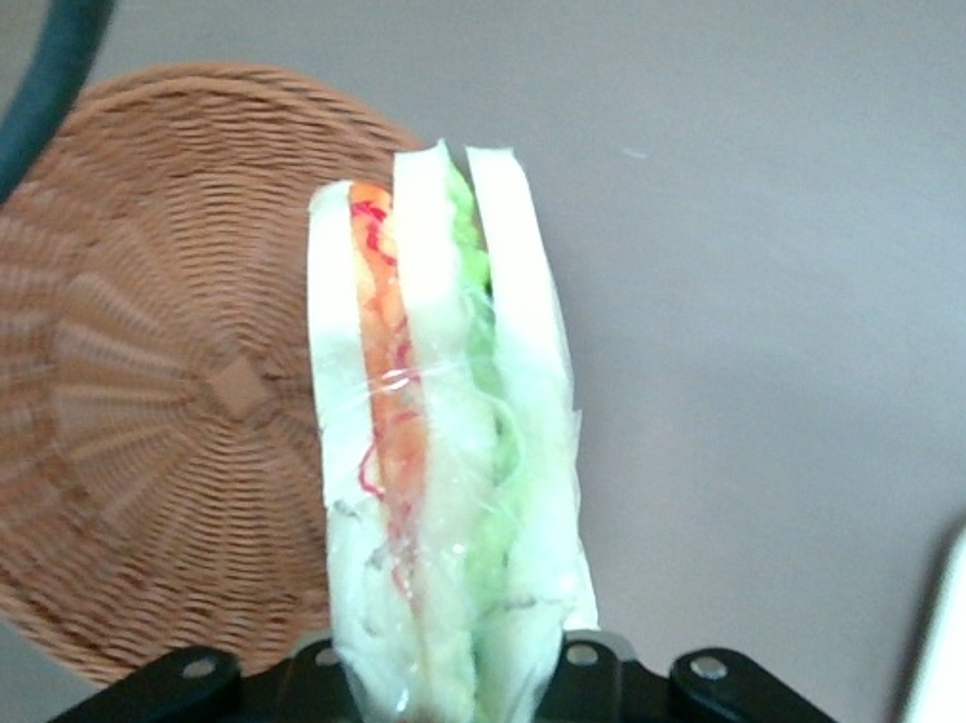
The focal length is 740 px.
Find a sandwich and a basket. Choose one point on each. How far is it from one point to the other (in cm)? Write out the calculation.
Sandwich: at (443, 485), depth ~ 12.1 cm
Basket: at (128, 407), depth ~ 37.8 cm
Gap across the image ~ 19.3 cm
Depth gap = 37.8 - 12.1 = 25.7 cm
Straight-line distance = sqrt(gap across the image**2 + depth gap**2) = sqrt(19.3**2 + 25.7**2) = 32.1 cm
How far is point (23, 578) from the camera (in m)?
0.352
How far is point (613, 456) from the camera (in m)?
0.364
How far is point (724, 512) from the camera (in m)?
0.360
